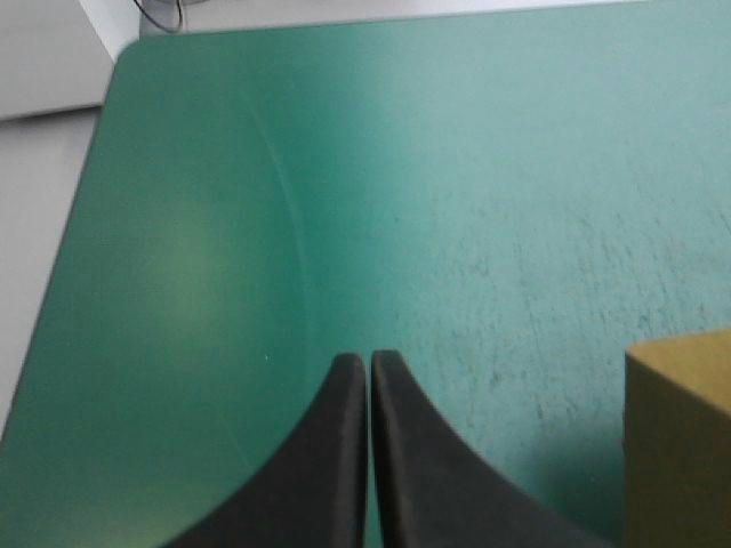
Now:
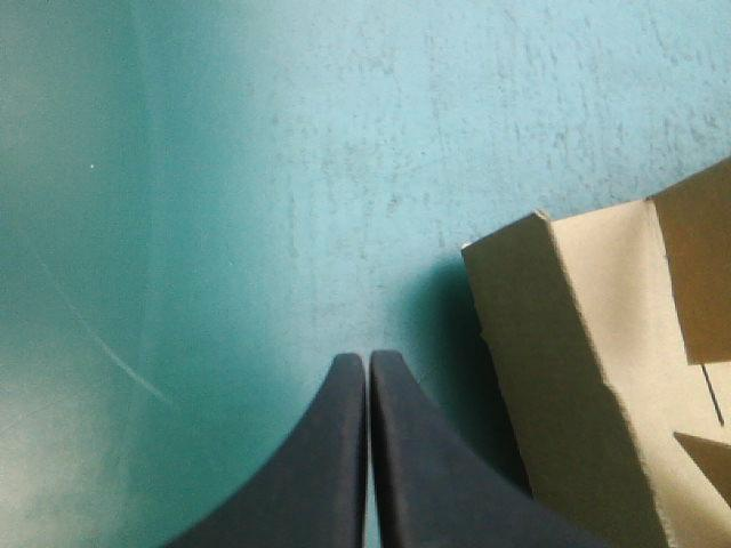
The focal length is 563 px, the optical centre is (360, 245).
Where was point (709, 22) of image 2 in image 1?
out of view
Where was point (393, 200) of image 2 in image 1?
[494, 377]
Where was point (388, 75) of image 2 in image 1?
[485, 276]
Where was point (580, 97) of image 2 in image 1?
[659, 284]
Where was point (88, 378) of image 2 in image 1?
hidden
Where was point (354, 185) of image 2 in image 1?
[461, 365]
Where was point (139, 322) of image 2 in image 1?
hidden
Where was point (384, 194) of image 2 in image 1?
[486, 372]
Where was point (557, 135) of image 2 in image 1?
[641, 317]
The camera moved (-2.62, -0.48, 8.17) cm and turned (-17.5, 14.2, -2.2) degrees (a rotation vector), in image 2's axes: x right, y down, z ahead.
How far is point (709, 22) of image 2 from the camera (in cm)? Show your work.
Match in image 1: out of view, so can't triangulate
Depth by eye ≈ 36.8 cm
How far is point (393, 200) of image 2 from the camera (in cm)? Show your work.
Match in image 1: (494, 377)
Lens distortion: small
With the camera's turn undone = (494, 377) rotated by (17.5, -14.2, 2.2) degrees = (348, 203)
Disparity in x = 348 - 393 = -45 px
Pixels from centre = 348 - 360 = -12 px
Depth = (focal length * move right - pixels from centre * move ahead) / disparity = (563 * (-2.62) - (-12) * 8.17) / (-45) = (-1475.06 - (-98.04)) / (-45) = -1377.02 / (-45) = 30.6 cm
